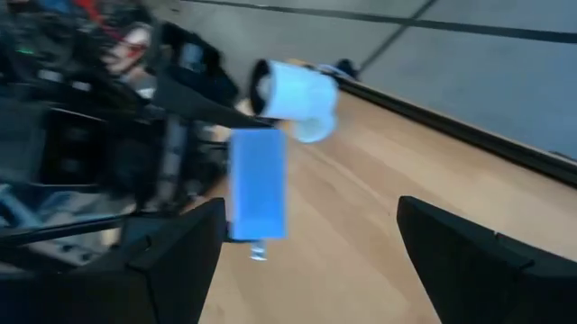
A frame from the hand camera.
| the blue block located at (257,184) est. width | 1.1 inches |
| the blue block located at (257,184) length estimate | 2.2 inches |
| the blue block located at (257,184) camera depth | 5.9 inches |
